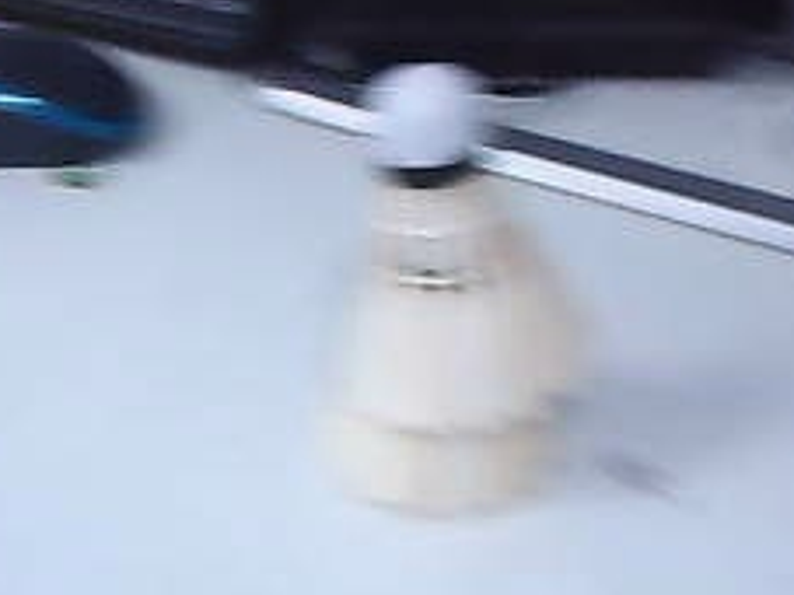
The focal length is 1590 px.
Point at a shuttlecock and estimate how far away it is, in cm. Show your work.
Location: (463, 355)
Opposite edges: (362, 279), (567, 306)
Size in pixels = √((567 − 362)² + (306 − 279)²) = 207 px
Real size ≈ 5.1 cm
Distance = focal length × real size / size in pixels = 1590 × 5.1 / 207 = 39.2 cm
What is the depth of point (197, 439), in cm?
44.0
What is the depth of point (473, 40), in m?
0.585
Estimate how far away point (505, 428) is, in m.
0.397
